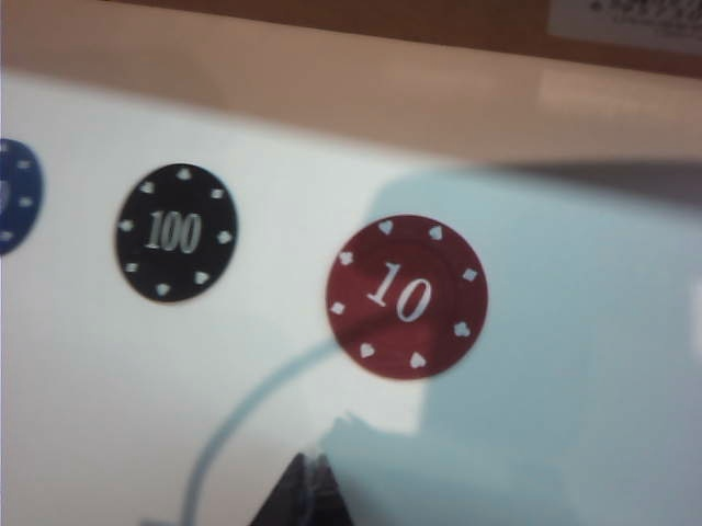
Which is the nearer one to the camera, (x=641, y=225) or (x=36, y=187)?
(x=641, y=225)

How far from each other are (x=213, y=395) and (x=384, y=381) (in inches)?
1.83

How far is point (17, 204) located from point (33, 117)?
0.094ft

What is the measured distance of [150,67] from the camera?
14.8 centimetres

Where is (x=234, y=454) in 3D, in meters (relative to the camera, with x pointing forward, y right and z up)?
(0.127, -0.031, -0.049)

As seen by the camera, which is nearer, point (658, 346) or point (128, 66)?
point (658, 346)

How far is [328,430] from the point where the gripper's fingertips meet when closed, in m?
0.025

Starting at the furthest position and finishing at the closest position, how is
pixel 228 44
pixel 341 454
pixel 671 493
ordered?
pixel 228 44 > pixel 341 454 > pixel 671 493

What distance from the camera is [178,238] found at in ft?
0.452

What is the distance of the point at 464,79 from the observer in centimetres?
11.9

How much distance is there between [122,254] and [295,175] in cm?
5.7

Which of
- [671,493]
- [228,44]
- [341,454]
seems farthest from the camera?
[228,44]

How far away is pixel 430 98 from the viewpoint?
0.396 ft

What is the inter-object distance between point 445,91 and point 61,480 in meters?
0.150

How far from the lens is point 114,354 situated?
142 millimetres

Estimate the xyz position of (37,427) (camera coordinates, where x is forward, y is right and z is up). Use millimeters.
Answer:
(148, -94, -49)

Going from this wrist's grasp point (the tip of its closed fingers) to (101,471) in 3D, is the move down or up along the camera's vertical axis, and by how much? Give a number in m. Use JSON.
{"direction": "down", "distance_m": 0.021}

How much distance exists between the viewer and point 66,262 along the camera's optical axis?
0.150 metres

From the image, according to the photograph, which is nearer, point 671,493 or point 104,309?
point 671,493

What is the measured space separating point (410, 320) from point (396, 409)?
0.068ft

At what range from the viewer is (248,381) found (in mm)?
128

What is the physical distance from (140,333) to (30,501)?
6.2 cm

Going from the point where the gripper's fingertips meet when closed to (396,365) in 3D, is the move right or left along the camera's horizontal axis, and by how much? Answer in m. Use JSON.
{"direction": "right", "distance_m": 0.018}

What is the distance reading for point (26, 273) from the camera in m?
0.155

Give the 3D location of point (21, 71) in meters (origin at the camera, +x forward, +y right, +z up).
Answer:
(0.165, -0.111, 0.063)

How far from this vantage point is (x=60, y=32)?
161mm

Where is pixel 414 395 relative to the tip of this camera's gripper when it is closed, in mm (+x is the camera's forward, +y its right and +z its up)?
(19, 22, 6)
